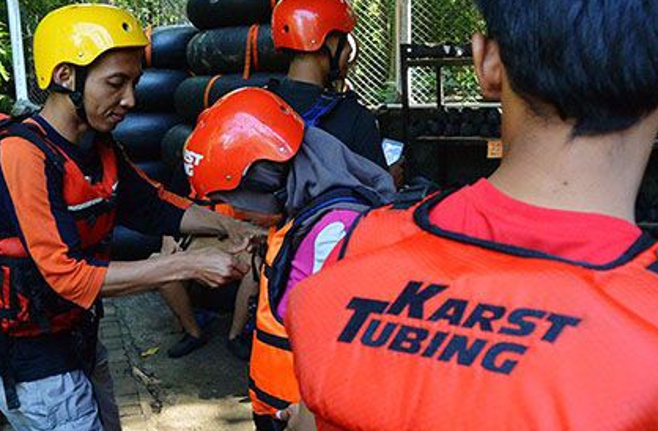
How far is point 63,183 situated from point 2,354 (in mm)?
633

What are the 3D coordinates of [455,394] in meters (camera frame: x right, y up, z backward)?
(0.14, -0.20, -0.86)

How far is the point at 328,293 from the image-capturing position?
3.38ft

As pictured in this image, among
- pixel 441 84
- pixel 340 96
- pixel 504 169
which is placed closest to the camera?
pixel 504 169

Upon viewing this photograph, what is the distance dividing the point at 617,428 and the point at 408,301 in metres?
0.28

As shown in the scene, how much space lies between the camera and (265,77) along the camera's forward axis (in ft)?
19.6

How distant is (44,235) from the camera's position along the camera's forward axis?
2.46 metres

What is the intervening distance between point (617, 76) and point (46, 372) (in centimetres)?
230

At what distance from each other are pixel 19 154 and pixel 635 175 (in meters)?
2.03

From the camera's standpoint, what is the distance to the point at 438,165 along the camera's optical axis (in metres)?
7.20

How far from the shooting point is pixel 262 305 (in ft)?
8.21

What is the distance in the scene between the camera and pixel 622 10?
0.93 metres

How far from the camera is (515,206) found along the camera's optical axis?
3.36ft

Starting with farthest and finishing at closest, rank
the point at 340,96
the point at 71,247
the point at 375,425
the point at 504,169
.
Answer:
1. the point at 340,96
2. the point at 71,247
3. the point at 504,169
4. the point at 375,425

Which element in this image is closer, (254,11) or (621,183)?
(621,183)

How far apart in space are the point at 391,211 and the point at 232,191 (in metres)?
1.40

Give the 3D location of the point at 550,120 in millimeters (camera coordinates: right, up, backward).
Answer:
(295, 127, -1023)

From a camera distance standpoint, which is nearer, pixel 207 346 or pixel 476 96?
pixel 207 346

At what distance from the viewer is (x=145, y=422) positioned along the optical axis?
4793 millimetres

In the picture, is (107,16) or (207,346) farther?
(207,346)

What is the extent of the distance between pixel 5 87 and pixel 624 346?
17.0m

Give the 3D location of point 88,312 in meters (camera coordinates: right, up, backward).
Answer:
(-0.90, -0.36, -2.92)

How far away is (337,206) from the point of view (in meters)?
2.32
